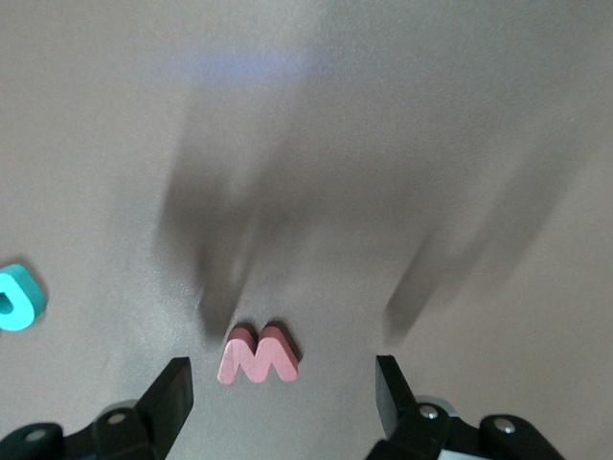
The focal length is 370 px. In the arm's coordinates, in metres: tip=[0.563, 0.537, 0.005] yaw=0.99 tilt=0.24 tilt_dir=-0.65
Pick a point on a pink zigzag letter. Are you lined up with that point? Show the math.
Pink zigzag letter: pixel (273, 350)
Going straight down, the gripper lands at: (284, 366)
Error right in the image ≈ -0.004 m
Error up in the image ≈ 0.010 m
Image right, in the arm's axes = (cos(yaw), sin(yaw)) = (cos(0.99), sin(0.99)) = (0.549, 0.836)
Image up, in the arm's axes = (-sin(yaw), cos(yaw)) = (-0.836, 0.549)
Move = error right × image right + error up × image up = -0.004 × (0.549, 0.836) + 0.010 × (-0.836, 0.549) = (-0.011, 0.002) m
Goal = tip + move = (0.563, 0.537) + (-0.011, 0.002) = (0.552, 0.539) m
Length of the move = √((-0.011)² + 0.002²) = 0.011 m
Lined up (within 0.02 m)? 0.011 < 0.02, so yes
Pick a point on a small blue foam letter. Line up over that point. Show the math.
Small blue foam letter: pixel (22, 297)
Going straight down, the gripper lands at: (284, 366)
Error right in the image ≈ -0.103 m
Error up in the image ≈ 0.039 m
Image right, in the arm's axes = (cos(yaw), sin(yaw)) = (cos(0.99), sin(0.99)) = (0.549, 0.836)
Image up, in the arm's axes = (-sin(yaw), cos(yaw)) = (-0.836, 0.549)
Move = error right × image right + error up × image up = -0.103 × (0.549, 0.836) + 0.039 × (-0.836, 0.549) = (-0.089, -0.065) m
Goal = tip + move = (0.563, 0.537) + (-0.089, -0.065) = (0.474, 0.472) m
Length of the move = √((-0.089)² + (-0.065)²) = 0.110 m
Lined up already (within 0.02 m)? 0.110 ≥ 0.02, so no
